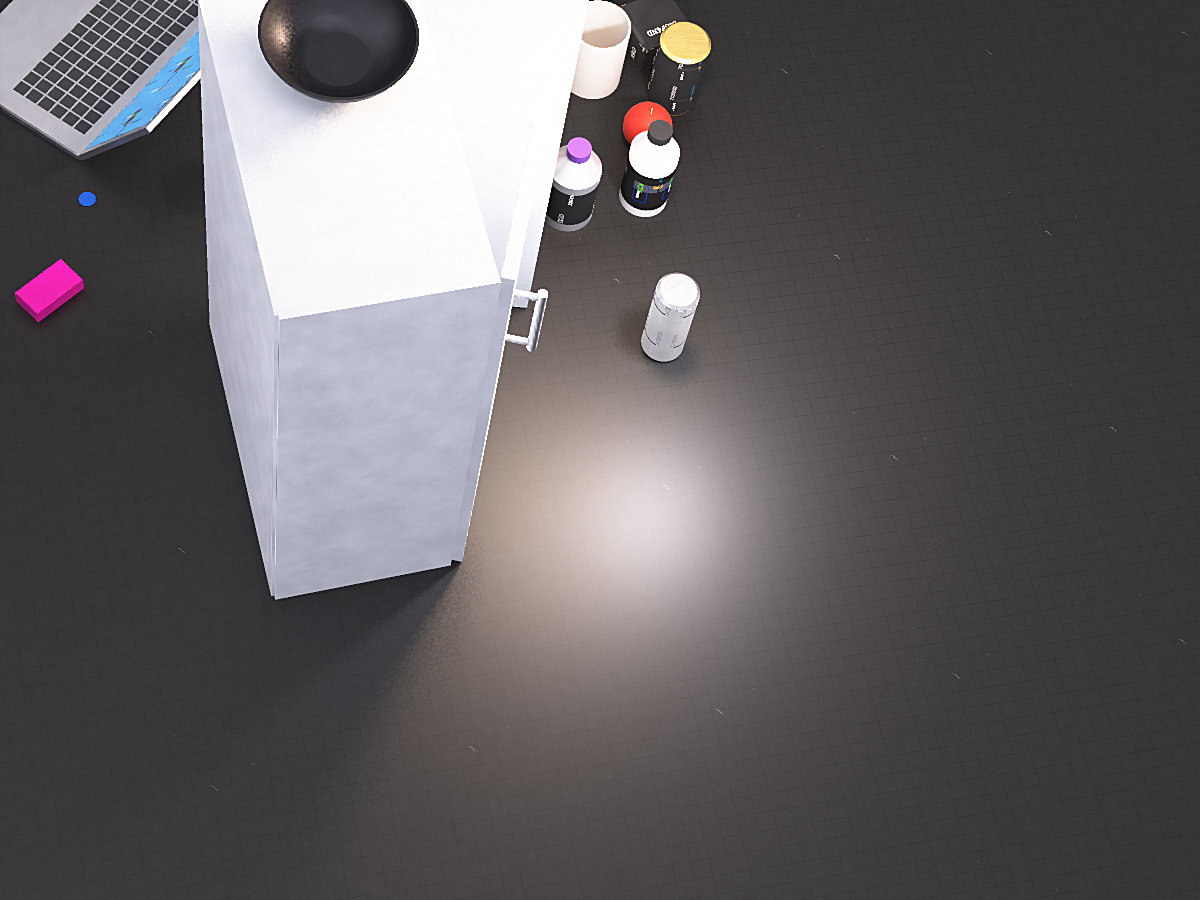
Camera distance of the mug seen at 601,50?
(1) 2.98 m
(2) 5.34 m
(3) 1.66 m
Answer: 1
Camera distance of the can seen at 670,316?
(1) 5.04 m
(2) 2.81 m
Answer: 2
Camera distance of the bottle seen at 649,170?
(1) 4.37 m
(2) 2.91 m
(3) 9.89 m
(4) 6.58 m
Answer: 2
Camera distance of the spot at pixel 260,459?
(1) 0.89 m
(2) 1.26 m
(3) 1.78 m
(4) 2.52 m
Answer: 4
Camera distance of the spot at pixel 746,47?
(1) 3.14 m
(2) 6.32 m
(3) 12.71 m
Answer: 1
